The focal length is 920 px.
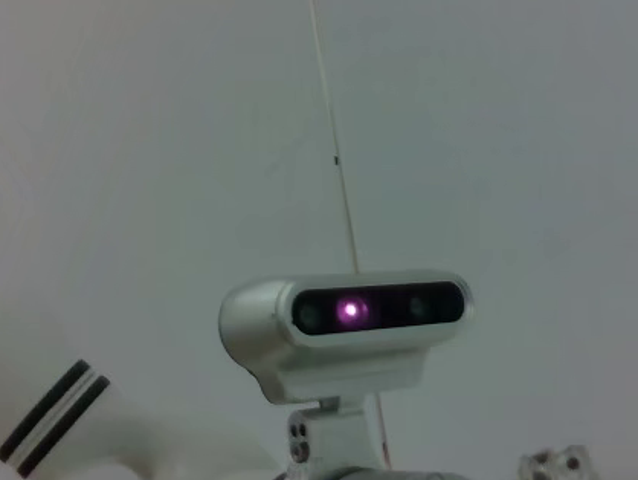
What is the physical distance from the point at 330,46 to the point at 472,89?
0.111 m

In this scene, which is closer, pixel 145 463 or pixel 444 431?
pixel 145 463

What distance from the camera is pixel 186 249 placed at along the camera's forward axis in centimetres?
69.9

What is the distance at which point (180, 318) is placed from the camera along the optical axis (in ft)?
2.312

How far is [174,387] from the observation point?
710 mm

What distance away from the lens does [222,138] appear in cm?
69.2

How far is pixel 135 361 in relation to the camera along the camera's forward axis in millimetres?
706

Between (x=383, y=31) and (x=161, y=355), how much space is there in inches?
11.64

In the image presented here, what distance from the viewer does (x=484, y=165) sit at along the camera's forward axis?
27.79 inches

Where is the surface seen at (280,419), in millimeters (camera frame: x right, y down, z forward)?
(-30, 140, 717)

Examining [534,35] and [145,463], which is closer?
[145,463]

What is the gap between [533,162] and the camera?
70.8 centimetres

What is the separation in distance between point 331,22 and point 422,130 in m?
0.104

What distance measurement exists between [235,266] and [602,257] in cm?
28.5

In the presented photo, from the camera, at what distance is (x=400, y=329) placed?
0.323 metres

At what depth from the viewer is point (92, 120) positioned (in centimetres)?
68.6

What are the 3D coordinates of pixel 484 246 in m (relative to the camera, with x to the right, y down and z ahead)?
(0.128, 0.005, 0.713)

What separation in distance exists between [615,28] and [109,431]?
1.634ft

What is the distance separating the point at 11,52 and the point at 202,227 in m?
0.182

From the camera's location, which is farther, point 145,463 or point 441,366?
point 441,366

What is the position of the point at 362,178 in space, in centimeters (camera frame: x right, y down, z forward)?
(3.3, -4.7, 70.1)
